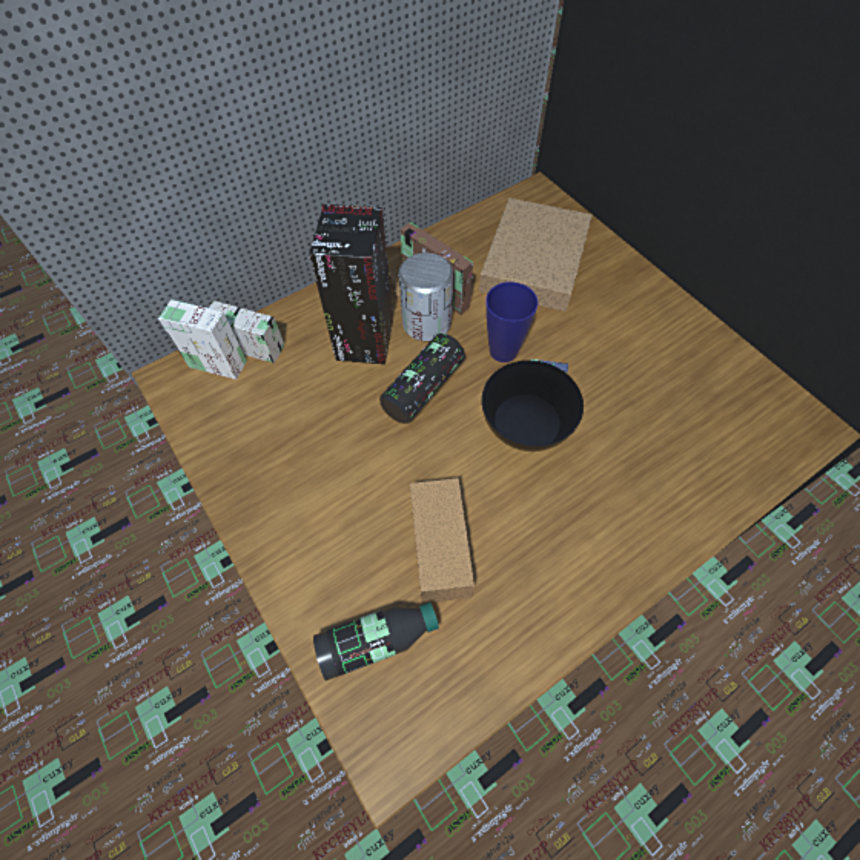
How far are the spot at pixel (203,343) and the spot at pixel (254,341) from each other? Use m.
0.069
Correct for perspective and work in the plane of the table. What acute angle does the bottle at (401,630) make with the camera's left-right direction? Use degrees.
20
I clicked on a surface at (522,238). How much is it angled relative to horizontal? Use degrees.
0
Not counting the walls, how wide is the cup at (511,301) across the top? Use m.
0.065
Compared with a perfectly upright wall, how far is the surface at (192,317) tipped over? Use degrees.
88
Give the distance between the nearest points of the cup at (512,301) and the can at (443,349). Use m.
0.039
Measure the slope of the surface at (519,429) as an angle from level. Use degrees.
0
